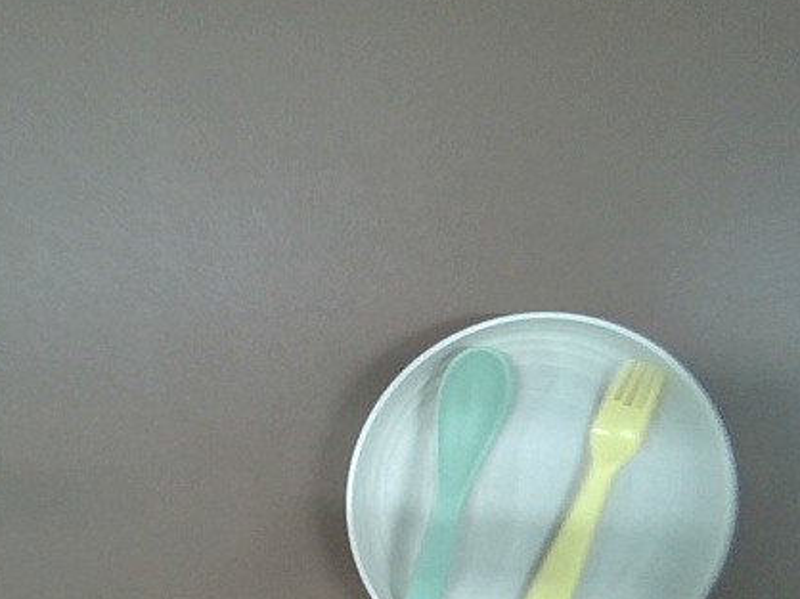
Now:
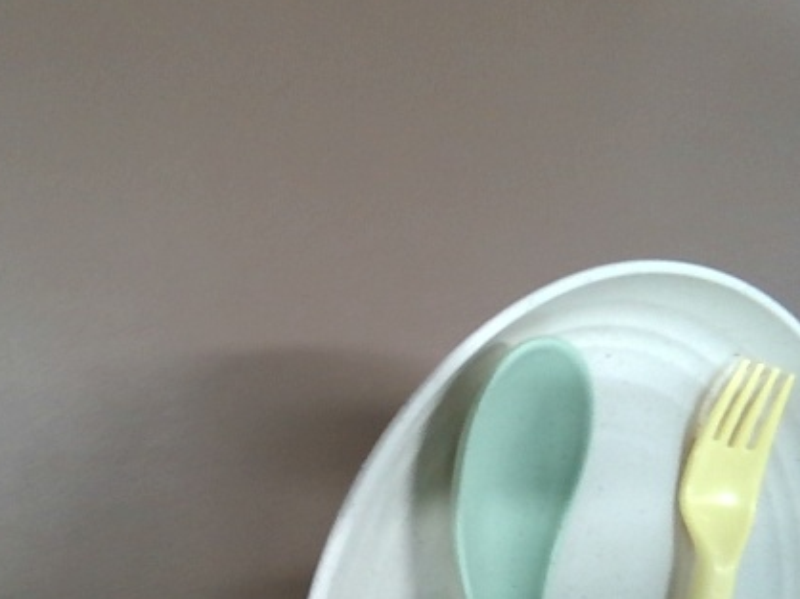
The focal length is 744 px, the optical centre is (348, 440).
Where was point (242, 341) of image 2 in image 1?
[691, 153]
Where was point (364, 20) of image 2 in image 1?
out of view
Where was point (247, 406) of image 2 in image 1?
[686, 205]
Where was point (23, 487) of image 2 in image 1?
[514, 247]
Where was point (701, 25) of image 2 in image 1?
out of view
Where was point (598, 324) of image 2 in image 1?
moved
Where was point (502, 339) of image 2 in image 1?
moved
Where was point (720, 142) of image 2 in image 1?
out of view
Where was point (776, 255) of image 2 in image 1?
out of view
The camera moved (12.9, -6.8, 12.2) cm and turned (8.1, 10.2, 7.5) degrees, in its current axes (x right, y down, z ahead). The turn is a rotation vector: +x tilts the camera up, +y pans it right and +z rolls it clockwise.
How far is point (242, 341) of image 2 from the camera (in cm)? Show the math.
In image 1: (691, 153)
Lens distortion: small
Without the rotation = (691, 153) rotated by (-8.1, -10.2, -7.5) degrees = (501, 251)
Parallax in x = 501 - 242 = 259 px
Pixels from centre = 501 - 348 = 153 px
Depth = (focal length × move right - pixels from centre × move ahead) / parallax = (744 × 12.9 - 153 × 12.2) / 259 = (9597.6 - 1866.6) / 259 = 7731 / 259 = 29.8 cm
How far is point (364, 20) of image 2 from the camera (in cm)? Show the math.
In image 1: out of view, so can't triangulate
Estimated depth ≈ 30.0 cm
